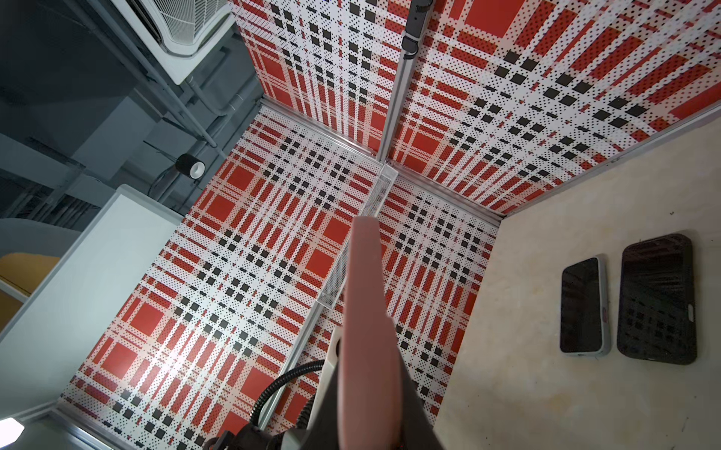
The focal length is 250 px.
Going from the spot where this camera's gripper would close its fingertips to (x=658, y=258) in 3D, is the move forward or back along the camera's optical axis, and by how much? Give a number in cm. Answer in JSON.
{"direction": "forward", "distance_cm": 23.2}

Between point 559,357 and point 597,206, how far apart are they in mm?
270

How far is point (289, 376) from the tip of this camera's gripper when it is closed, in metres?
0.32

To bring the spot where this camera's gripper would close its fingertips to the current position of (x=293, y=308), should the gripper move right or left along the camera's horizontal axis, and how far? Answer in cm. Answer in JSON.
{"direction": "left", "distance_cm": 22.0}

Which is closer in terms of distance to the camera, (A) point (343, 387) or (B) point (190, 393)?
(A) point (343, 387)

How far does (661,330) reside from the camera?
0.960 feet

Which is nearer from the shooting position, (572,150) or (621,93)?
(621,93)

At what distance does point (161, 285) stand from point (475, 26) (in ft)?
3.32

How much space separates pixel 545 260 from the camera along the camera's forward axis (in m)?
0.55

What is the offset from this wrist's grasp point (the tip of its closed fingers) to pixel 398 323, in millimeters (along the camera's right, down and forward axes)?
(105, 253, 695)

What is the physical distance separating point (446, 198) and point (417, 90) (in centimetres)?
40.2

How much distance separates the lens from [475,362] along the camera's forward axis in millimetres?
621

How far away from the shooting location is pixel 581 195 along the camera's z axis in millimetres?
529

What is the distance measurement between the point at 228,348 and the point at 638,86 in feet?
3.50

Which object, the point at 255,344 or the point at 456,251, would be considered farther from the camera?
the point at 456,251

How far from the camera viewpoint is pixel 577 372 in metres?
0.37

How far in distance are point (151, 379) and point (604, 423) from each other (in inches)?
39.06

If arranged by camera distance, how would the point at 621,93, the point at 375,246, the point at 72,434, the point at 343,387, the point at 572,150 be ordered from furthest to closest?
the point at 72,434 > the point at 572,150 > the point at 621,93 > the point at 375,246 > the point at 343,387

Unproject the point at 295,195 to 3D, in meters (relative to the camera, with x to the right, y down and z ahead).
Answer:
(-0.240, -0.079, 0.870)

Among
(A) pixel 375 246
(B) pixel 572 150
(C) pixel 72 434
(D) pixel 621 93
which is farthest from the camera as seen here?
(C) pixel 72 434

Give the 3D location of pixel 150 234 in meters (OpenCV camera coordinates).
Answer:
(-0.704, 0.044, 0.825)

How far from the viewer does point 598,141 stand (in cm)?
52.4

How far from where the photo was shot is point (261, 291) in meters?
0.78

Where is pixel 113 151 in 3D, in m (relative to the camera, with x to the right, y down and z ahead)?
(-1.899, -0.484, 1.901)

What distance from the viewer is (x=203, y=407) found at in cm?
69.5

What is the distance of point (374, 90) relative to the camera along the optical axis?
66.1 cm

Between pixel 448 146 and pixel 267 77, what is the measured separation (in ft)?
1.99
